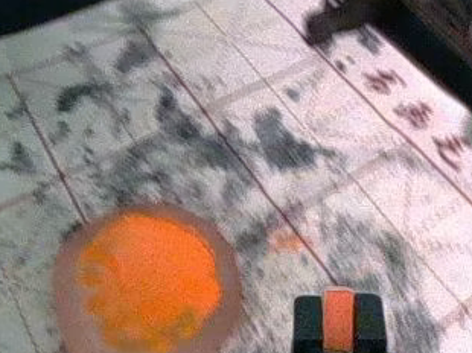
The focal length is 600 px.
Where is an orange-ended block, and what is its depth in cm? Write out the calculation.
Position in the image: (337, 298)
Opposite edges: (338, 288), (338, 352)
Size in the image = 352 − 288 = 64 px
Physical size ≈ 1.7 cm
Depth = focal length × physical size ÷ size in the image = 600 × 1.7 ÷ 64 = 15.9 cm
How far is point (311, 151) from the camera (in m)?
0.386
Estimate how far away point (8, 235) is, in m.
0.340
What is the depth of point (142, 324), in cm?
29.8
